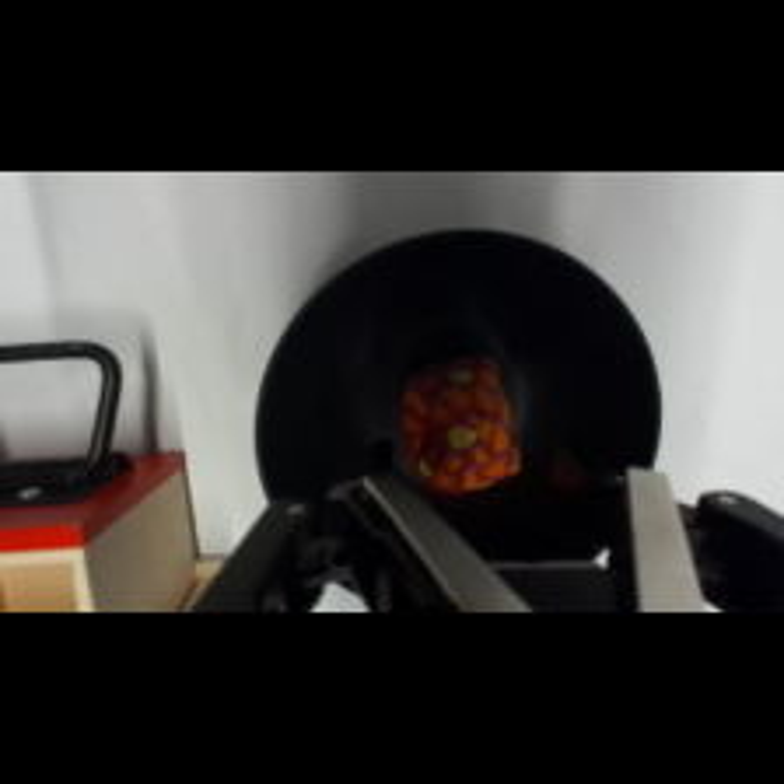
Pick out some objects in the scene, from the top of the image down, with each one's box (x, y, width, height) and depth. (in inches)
black bowl: [256, 231, 406, 269]; 8.3 in
orange patterned bean bag: [402, 357, 120, 137]; 8.4 in
wooden box with red lid: [0, 455, 196, 157]; 7.2 in

